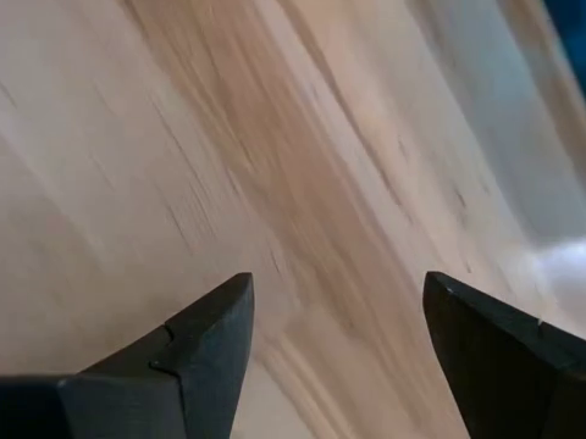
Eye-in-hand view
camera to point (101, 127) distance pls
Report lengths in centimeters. ~10.8cm
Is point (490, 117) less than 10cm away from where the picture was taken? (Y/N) N
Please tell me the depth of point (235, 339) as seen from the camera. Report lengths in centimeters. ~8.6cm
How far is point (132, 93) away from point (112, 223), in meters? ~0.037m
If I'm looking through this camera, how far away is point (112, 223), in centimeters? ~10.9cm
